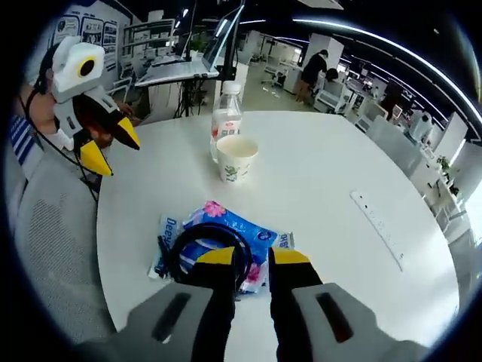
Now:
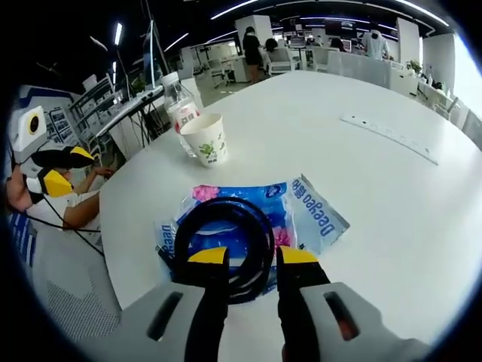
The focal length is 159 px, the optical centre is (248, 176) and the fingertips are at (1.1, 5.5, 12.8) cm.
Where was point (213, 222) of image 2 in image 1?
[211, 239]
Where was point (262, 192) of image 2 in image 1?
[256, 232]
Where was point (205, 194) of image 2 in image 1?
[214, 209]
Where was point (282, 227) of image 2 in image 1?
[257, 266]
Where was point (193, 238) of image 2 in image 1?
[190, 244]
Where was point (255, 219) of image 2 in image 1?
[243, 252]
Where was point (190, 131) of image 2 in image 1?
[225, 151]
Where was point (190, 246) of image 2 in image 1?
[185, 249]
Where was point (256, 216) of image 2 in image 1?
[244, 250]
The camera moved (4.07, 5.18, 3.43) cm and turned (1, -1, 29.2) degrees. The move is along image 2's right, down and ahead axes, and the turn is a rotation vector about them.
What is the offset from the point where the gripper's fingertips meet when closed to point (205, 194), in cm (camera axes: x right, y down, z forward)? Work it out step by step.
Same point in image 1: (214, 209)
Lens distortion: small
With the camera's turn undone = (214, 209) rotated by (-1, 1, -29.2) degrees = (238, 223)
Shift in x = 238 - 205 = 33 px
Pixels from centre = 238 - 248 = -10 px
Depth = (focal length * move right - pixels from centre * move ahead) / shift = (159 * 4.07 - (-10) * 3.43) / 33 = (647.13 - (-34.3)) / 33 = 681.43 / 33 = 20.6 cm
Right of the camera = (x - centre x) * depth / focal length = (205 - 248) * 20.6 / 159 = -5.6 cm
Down from the camera = (y - centre y) * depth / focal length = (194 - 176) * 20.6 / 159 = 2.3 cm
From the fingertips = (right, down, depth) - fingertips = (-5.6, 2.3, 20.6) - (1.1, 5.5, 12.8) = (-6.7, -3.2, 7.8) cm
If I closed now, would that point be between the fingertips? no
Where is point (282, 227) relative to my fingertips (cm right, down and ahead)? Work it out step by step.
Same point in image 1: (257, 266)
Lens distortion: too large to triangulate
Depth: about 14.9 cm
Right of the camera: about 3.4 cm
Down from the camera: about 5.0 cm
From the fingertips = (right, down, depth) - fingertips = (3.4, 5.0, 14.9) - (1.1, 5.5, 12.8) = (2.3, -0.5, 2.1) cm
If I closed now, would that point be between the fingertips? no
